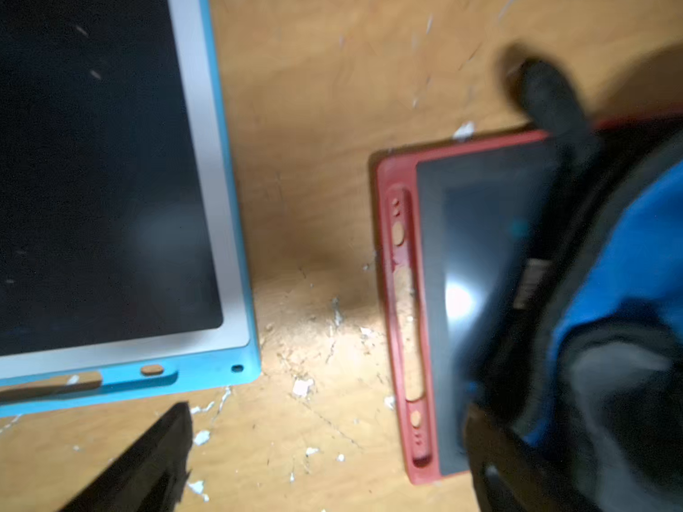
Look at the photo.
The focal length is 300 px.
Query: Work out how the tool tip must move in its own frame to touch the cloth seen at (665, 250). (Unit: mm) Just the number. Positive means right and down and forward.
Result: 141, -30, 46
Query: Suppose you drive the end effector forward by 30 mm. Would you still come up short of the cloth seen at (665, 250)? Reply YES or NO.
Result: YES.
